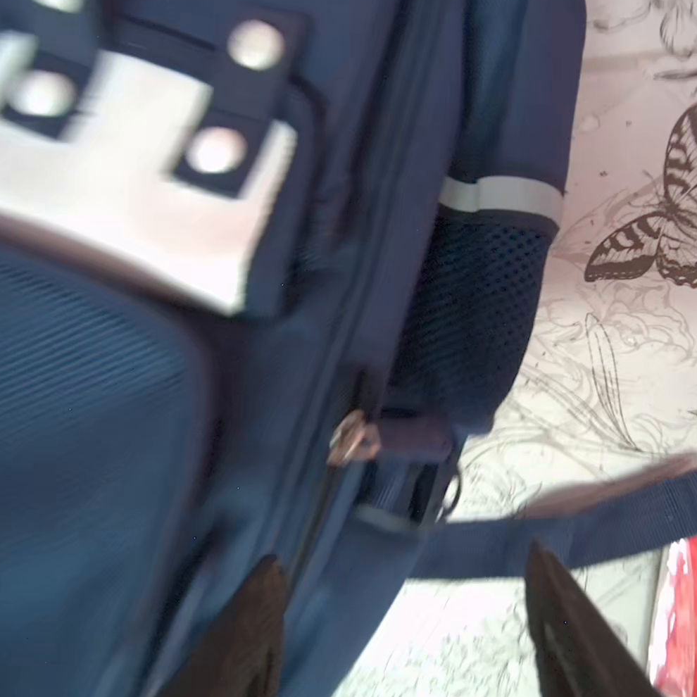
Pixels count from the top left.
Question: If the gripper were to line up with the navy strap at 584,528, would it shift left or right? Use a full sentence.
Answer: The side of the gripper that the navy strap at 584,528 is on is the right.

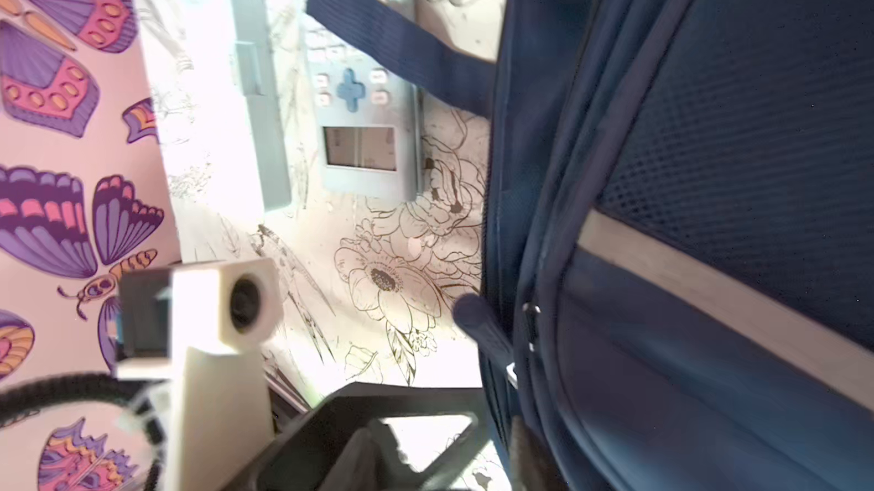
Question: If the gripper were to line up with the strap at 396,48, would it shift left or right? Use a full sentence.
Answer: The side of the gripper that the strap at 396,48 is on is the left.

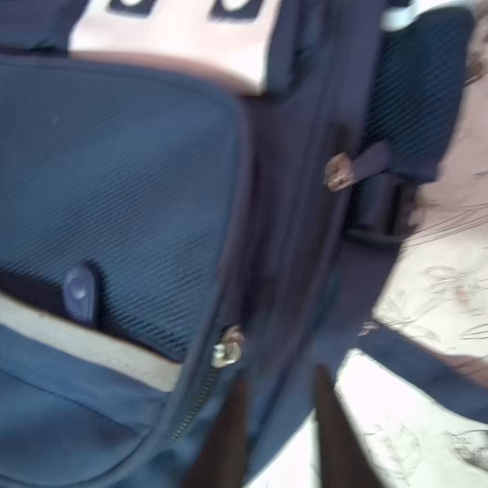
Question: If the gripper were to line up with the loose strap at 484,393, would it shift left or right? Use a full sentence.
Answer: The side of the gripper that the loose strap at 484,393 is on is the right.

